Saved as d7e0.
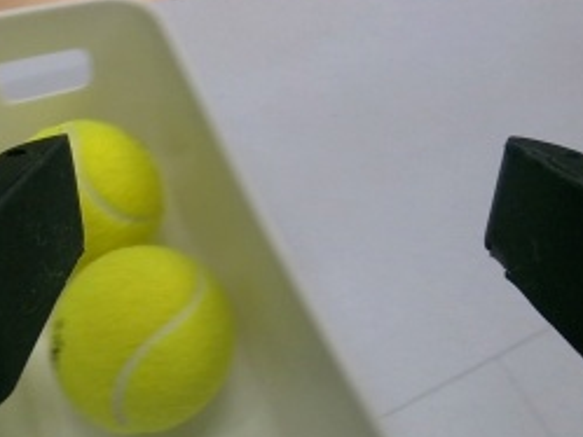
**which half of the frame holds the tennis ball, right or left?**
Left.

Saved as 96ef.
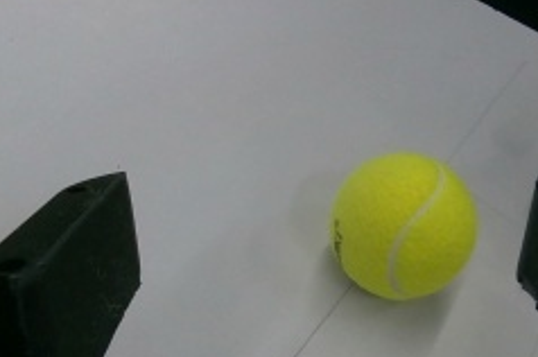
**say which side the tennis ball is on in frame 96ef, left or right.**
Right.

